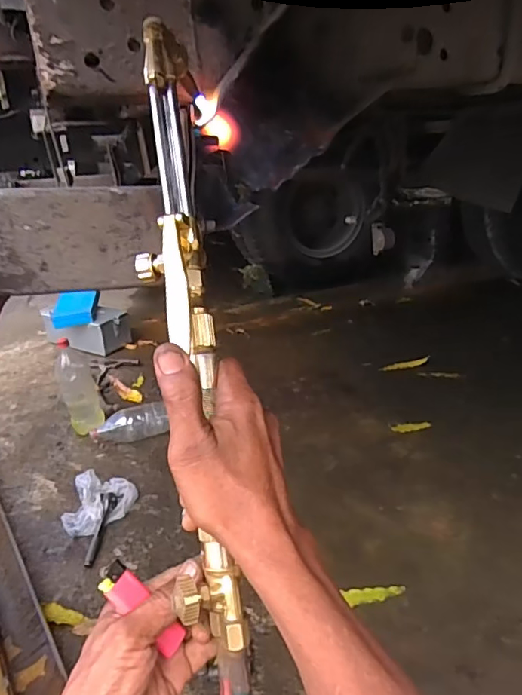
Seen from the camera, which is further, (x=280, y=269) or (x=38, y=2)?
(x=280, y=269)

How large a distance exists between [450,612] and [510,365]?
111.6 cm

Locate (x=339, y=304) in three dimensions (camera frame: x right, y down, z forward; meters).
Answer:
(0.363, -0.198, 2.377)

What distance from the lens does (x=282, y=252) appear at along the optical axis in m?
2.522

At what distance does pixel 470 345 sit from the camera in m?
1.860

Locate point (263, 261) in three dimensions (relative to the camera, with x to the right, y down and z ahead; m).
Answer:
(0.013, -0.428, 2.536)

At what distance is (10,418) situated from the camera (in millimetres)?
1617

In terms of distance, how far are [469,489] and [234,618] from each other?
0.989m

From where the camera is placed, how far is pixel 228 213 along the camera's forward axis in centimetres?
55.2

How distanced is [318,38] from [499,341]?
1.608 m

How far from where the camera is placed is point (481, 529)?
104.7 cm

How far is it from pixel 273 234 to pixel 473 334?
1.055m

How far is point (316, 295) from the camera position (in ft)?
8.321

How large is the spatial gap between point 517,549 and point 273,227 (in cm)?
182.8

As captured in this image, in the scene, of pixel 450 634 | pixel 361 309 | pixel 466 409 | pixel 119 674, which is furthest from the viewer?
pixel 361 309

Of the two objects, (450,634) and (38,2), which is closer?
(38,2)

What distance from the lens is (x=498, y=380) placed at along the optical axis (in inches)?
66.82

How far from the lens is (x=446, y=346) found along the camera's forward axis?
1.841 meters

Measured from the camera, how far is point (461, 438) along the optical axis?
1387mm

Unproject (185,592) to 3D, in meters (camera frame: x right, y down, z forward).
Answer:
(-0.048, 0.156, 0.324)

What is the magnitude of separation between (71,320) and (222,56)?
1.522 m

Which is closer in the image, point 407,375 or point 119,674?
point 119,674

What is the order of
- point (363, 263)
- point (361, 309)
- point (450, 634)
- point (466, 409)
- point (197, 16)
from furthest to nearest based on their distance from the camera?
1. point (363, 263)
2. point (361, 309)
3. point (466, 409)
4. point (450, 634)
5. point (197, 16)
